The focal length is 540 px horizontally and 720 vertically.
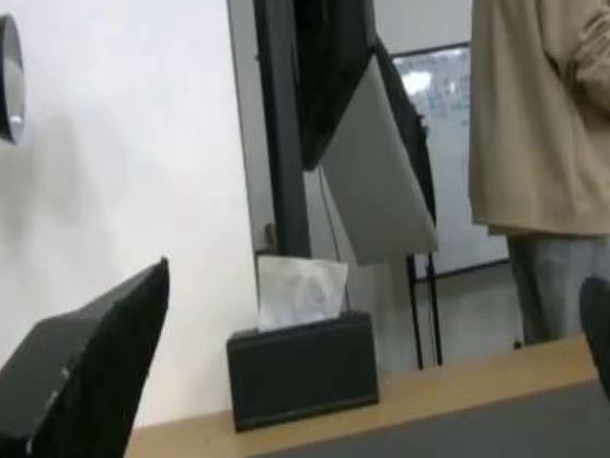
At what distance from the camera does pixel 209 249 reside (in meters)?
0.884

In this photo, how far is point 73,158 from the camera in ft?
2.876

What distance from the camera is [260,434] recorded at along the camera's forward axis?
67.5 centimetres

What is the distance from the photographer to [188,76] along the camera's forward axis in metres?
0.896

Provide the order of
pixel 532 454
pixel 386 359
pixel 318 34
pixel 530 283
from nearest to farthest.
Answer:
1. pixel 532 454
2. pixel 318 34
3. pixel 530 283
4. pixel 386 359

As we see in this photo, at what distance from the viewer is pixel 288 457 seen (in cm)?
56.6

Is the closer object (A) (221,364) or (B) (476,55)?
(A) (221,364)

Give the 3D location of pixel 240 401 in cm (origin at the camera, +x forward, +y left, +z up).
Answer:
(69.9, 8.5, -17.3)

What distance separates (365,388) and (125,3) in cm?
60.0

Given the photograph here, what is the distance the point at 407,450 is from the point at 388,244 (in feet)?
5.157

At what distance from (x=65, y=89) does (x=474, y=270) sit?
2.471 metres

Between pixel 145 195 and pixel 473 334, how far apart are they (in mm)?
2460

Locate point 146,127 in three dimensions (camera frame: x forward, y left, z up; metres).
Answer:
(0.887, 0.256, 0.121)

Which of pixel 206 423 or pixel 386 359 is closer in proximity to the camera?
pixel 206 423

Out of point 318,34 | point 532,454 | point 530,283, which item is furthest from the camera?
point 530,283

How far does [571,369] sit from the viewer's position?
70.2cm

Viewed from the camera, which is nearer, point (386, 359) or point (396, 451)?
point (396, 451)

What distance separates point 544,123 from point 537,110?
33 millimetres

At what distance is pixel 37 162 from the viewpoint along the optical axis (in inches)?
34.35

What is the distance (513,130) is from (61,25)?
1.038 m

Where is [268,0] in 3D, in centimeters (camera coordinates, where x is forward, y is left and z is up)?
(106.8, 6.8, 33.0)

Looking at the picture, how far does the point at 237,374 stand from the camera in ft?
2.297

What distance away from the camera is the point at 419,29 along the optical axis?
3.139 meters
